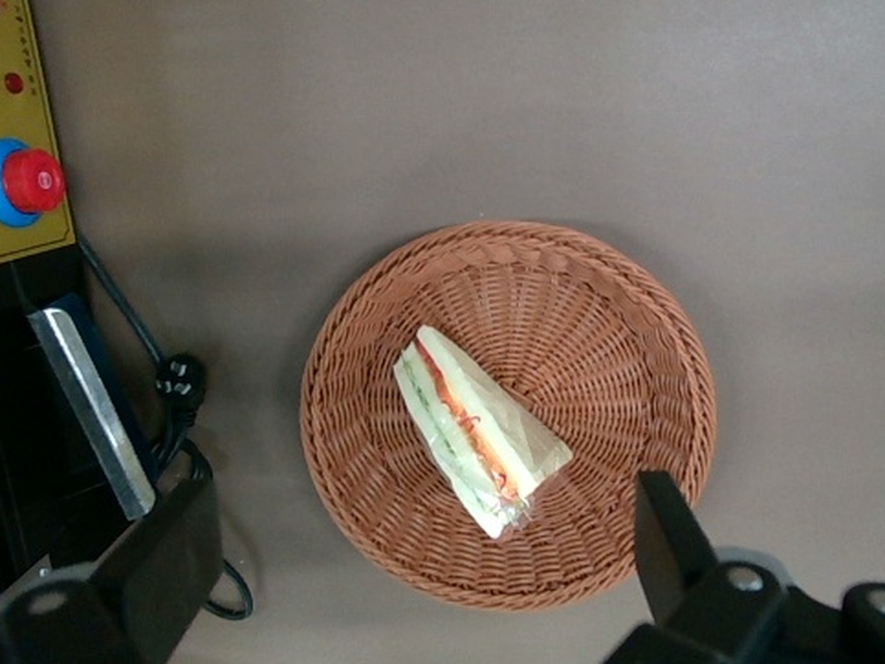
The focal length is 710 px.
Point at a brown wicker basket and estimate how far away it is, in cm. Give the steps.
Position in the image: (581, 336)
Edge pixels: (376, 560), (634, 265)
Span in pixels = √((634 - 376)² + (560 - 265)²) = 392 px
Actual span ≈ 29.2 cm
Depth = focal length · actual span / span in pixels = 710 · 29.2 / 392 = 52.9 cm
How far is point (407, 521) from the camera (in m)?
0.551
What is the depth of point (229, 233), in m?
0.539
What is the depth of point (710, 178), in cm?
52.3
